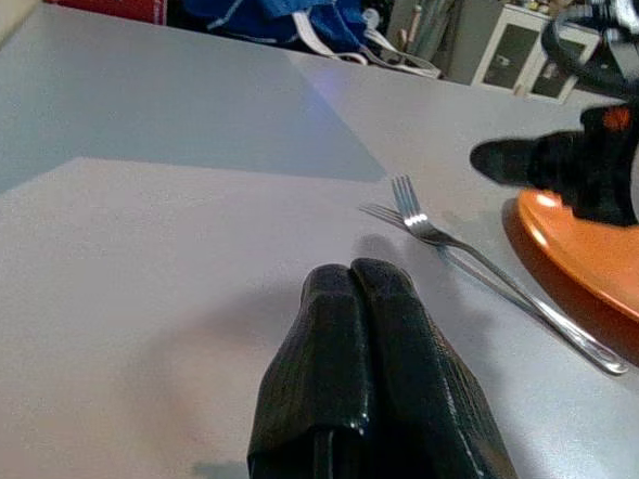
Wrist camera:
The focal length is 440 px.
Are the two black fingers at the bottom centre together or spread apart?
Together

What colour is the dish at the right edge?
Orange

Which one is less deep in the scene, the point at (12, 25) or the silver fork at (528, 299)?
silver fork at (528, 299)

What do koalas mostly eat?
Koalas mostly eat eucalyptus leaves.

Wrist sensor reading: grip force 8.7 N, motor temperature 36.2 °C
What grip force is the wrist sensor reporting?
8.7 N

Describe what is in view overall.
A black gripper is held over a pale tabletop, with a metal fork lying nearby and part of a round dish at the right edge. Another black robotic part reaches in from the right. Blue fabric with white straps and a cabinet can be seen in the background.

